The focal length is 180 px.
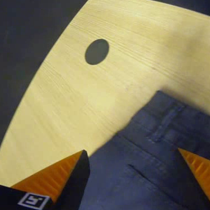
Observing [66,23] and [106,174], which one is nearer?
[106,174]

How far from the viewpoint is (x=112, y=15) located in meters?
0.30

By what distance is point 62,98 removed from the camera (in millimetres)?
325

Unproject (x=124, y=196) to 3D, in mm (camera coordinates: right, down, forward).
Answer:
(22, 143, 215)

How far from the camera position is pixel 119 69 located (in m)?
0.27

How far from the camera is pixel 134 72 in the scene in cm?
25.2

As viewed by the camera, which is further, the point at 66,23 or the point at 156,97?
the point at 66,23

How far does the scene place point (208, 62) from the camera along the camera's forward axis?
0.19m

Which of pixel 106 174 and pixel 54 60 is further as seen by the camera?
pixel 54 60

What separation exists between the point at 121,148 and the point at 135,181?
0.06m

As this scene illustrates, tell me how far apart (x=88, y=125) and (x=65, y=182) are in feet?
0.58

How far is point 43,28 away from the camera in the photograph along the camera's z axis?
1.076 ft

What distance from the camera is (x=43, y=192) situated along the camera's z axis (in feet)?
0.29

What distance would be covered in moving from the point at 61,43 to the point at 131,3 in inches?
6.96

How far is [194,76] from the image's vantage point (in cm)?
20.0

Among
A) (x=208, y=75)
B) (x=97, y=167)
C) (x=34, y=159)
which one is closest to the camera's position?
(x=208, y=75)

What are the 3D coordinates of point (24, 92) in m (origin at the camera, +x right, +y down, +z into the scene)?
(-0.196, -0.027, 0.404)

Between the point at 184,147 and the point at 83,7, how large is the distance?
38.4 cm

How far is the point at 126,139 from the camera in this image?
23.6 cm

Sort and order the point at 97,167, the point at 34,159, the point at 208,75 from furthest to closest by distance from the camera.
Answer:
the point at 34,159
the point at 97,167
the point at 208,75

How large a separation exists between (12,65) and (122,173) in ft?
1.02

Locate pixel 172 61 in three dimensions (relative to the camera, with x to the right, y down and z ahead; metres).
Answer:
(0.090, -0.065, 0.221)

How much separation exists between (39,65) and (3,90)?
10.7 centimetres
